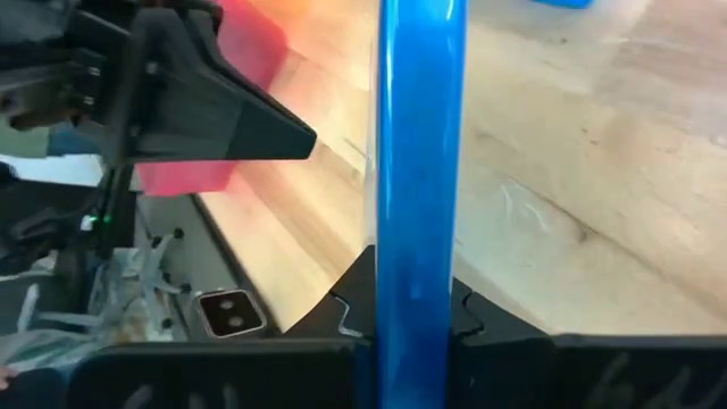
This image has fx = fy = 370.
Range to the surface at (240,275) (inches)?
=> 13.2
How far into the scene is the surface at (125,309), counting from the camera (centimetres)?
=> 254.2
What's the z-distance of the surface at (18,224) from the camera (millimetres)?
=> 543
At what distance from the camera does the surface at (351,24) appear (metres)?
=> 0.259
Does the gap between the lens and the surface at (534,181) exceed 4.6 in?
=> yes
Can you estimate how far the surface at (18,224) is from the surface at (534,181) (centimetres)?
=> 69.8
